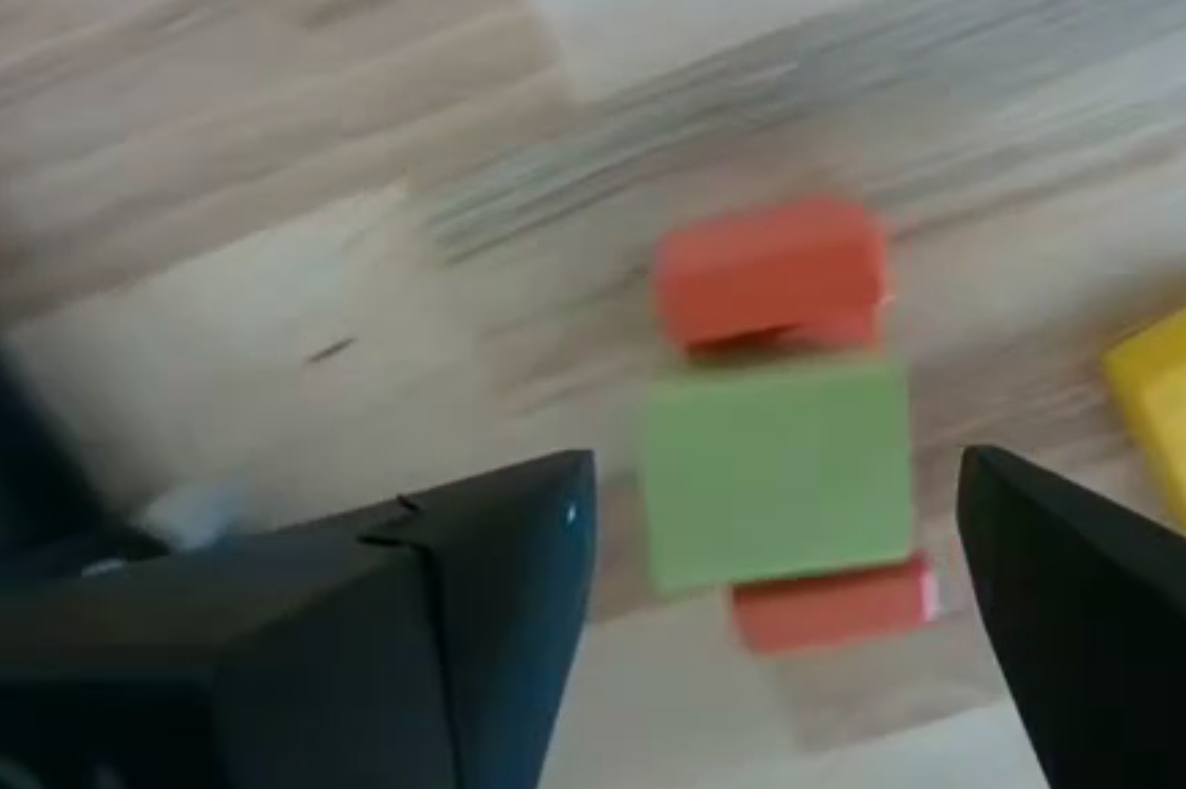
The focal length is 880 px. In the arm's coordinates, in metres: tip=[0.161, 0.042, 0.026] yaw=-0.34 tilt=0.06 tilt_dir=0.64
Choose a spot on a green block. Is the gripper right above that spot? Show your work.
Green block: pixel (777, 473)
Where the gripper would land: (771, 460)
Error right in the picture ≈ 0.001 m
Error up in the picture ≈ -0.002 m
Picture right, in the arm's axes = (cos(yaw), sin(yaw)) = (cos(-0.34), sin(-0.34)) = (0.943, -0.333)
Picture up, in the arm's axes = (-sin(yaw), cos(yaw)) = (0.333, 0.943)
Move = error right × picture right + error up × picture up = 0.001 × (0.943, -0.333) + (-0.002) × (0.333, 0.943) = (0.000, -0.002) m
Goal = tip + move = (0.161, 0.042) + (0.000, -0.002) = (0.161, 0.040) m
Length of the move = √(0.000² + (-0.002)²) = 0.002 m
Lined up (within 0.02 m)? 0.002 < 0.02, so yes
